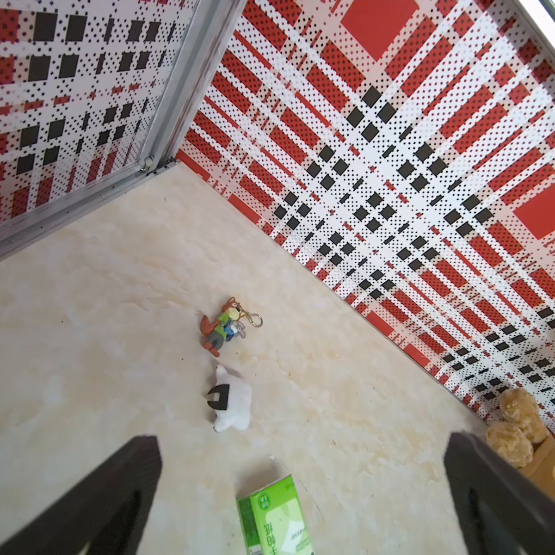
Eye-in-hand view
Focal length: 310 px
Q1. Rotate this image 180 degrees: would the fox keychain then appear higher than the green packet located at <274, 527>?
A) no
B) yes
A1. A)

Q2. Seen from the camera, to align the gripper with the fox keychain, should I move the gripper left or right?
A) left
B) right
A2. A)

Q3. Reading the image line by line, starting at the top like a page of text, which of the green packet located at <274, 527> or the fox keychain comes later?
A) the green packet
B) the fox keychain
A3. A)

